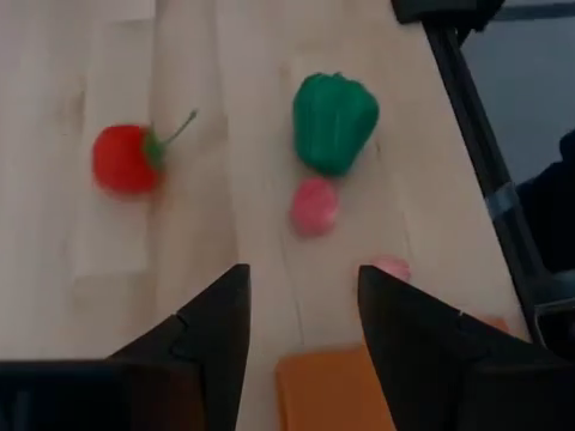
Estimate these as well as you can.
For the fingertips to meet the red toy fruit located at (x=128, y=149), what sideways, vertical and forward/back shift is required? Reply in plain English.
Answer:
Should be 8.7 cm left, 1.9 cm up and 11.4 cm forward.
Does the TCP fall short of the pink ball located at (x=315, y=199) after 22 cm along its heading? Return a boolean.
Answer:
False
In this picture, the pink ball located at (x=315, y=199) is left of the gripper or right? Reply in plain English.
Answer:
Right, I think.
